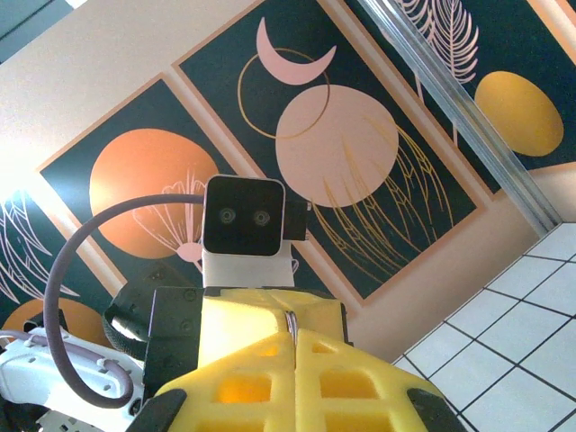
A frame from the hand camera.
The distance from the camera to the spot at (x=558, y=185) is 664 millimetres.
From where the picture was taken, the spot at (x=67, y=179) is about 708 millimetres away.
The spot at (x=153, y=180) appears at a camera distance of 717 millimetres.
From the spot at (x=153, y=180) to the spot at (x=67, y=179) it is 172 millimetres.
